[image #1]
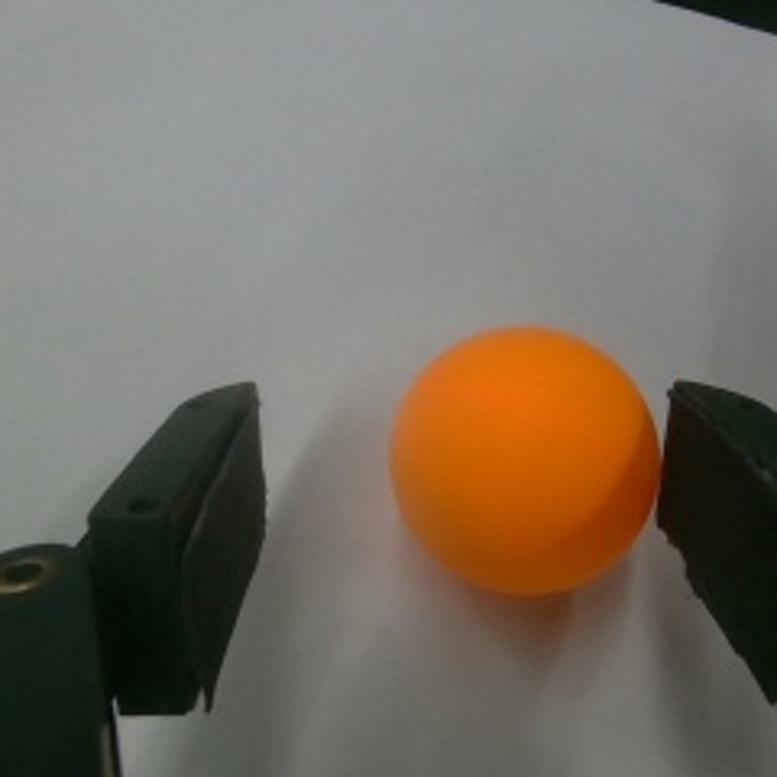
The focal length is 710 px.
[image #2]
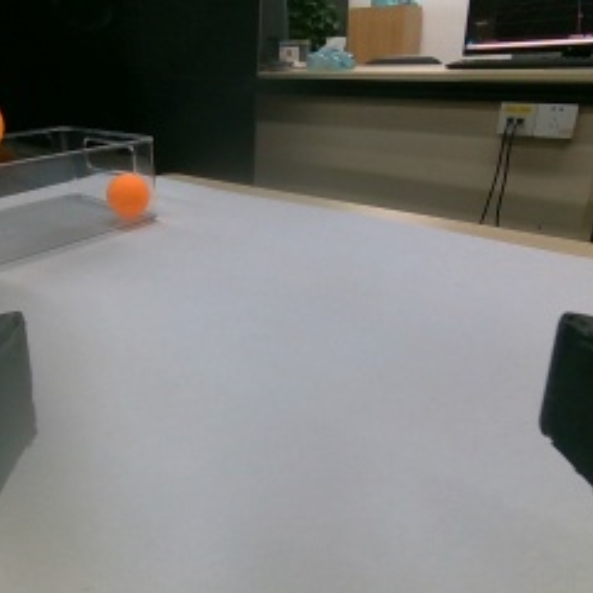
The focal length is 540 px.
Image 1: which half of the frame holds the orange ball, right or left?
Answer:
Right
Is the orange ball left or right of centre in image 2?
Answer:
Left
